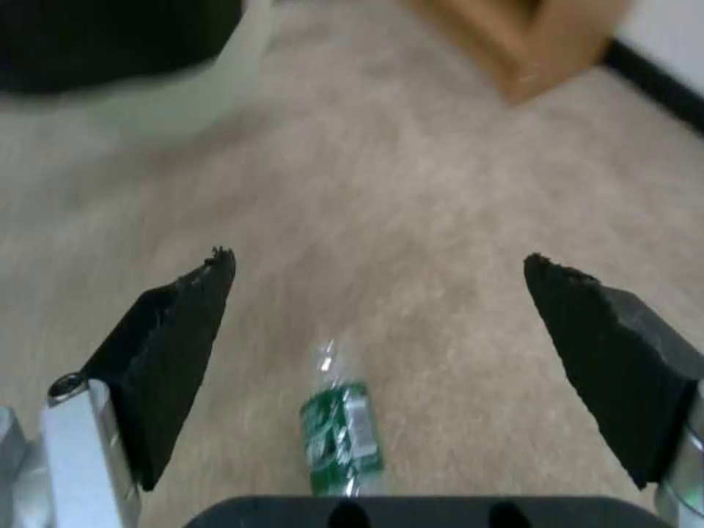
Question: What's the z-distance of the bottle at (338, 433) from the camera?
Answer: 26.0 centimeters.

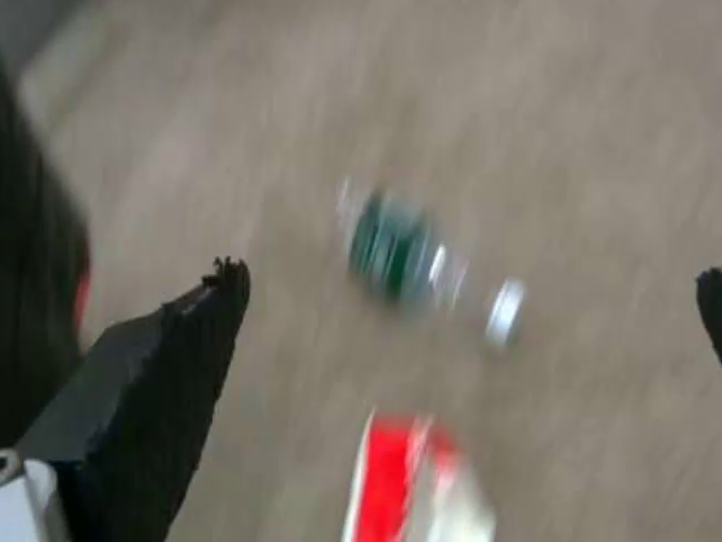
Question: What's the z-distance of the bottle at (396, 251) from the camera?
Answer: 44.9 centimeters.

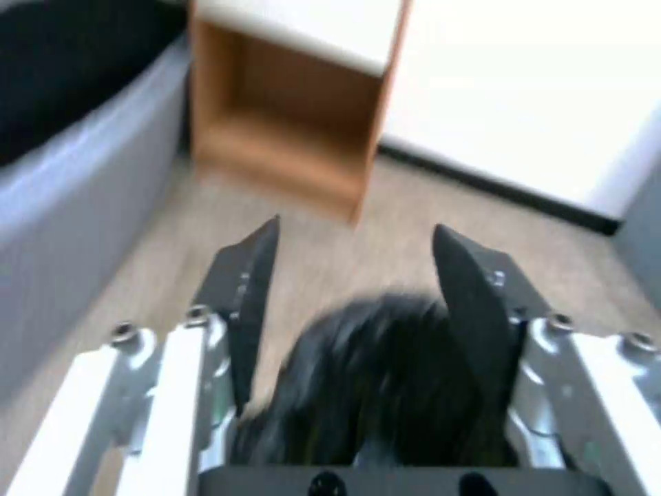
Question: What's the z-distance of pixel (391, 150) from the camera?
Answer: 102.3 centimeters.

